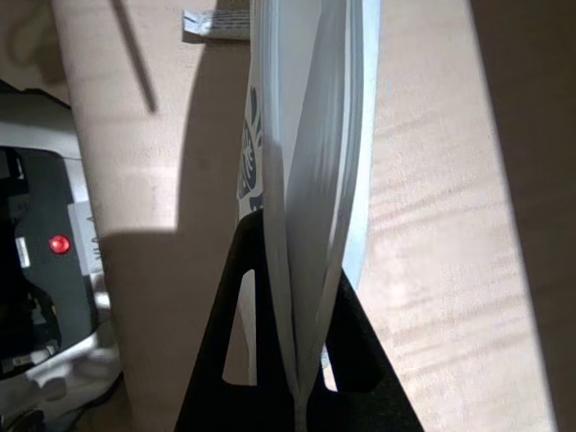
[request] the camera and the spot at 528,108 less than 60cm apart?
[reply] Yes
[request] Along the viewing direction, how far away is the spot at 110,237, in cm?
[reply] About 24.8cm
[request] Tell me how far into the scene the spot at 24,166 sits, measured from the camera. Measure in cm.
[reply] About 72.4cm
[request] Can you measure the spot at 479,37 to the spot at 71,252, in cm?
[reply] About 59.8cm
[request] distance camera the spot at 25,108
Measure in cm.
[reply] About 72.2cm
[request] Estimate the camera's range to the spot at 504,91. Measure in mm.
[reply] About 293mm
